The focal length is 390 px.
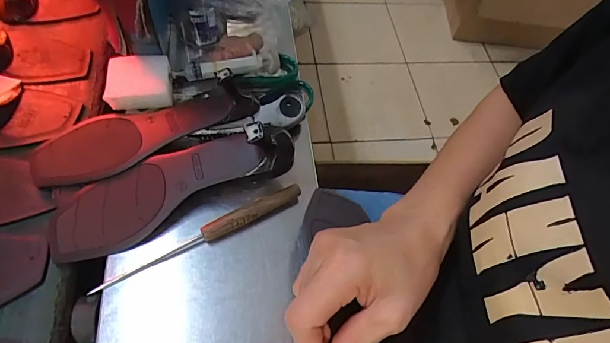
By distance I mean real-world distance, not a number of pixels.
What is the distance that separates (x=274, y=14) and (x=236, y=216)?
31.0 cm

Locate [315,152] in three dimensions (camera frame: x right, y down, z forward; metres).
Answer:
(0.039, -0.069, 1.406)

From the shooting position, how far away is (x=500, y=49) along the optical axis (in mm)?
1787

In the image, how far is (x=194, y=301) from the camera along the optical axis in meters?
0.331

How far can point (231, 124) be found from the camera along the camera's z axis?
406mm

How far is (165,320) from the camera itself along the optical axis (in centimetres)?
32.2

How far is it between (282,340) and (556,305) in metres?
0.205

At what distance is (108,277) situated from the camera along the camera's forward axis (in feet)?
1.110

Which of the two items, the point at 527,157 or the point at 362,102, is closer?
the point at 527,157

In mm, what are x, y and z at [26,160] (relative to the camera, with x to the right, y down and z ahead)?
(-282, -11, 397)

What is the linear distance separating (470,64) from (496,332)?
69.99 inches

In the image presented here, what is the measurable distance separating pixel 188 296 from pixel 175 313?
0.017 meters

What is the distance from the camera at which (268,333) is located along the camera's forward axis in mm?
322

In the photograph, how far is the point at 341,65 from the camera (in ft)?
5.539

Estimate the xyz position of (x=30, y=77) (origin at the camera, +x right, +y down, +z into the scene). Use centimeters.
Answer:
(-31.8, -10.9, 45.6)

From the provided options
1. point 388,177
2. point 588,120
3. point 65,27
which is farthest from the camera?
point 388,177

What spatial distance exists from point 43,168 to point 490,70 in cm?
181.0

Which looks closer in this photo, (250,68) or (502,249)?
(502,249)

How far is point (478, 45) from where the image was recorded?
1828 millimetres

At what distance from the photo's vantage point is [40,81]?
456 mm

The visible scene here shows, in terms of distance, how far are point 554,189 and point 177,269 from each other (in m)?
0.289

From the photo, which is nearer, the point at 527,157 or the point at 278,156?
the point at 527,157

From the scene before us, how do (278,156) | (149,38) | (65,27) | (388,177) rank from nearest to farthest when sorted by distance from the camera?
(278,156) < (149,38) < (65,27) < (388,177)
